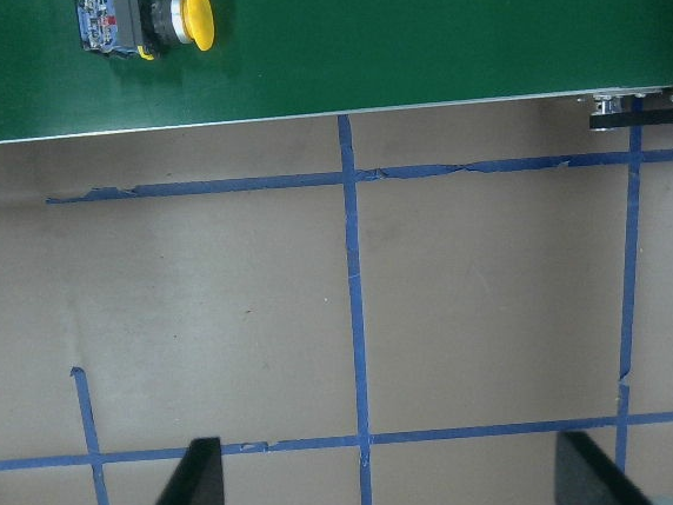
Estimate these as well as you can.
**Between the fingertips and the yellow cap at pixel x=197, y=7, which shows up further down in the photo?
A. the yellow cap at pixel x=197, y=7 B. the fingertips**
B.

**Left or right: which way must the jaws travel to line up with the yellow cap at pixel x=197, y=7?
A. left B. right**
A.

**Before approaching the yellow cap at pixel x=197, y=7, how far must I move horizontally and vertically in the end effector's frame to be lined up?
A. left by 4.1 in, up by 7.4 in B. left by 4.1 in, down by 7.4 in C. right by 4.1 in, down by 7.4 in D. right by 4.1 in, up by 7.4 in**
A.

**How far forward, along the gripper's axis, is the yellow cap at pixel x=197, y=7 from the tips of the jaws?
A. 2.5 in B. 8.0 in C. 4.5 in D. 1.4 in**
B.

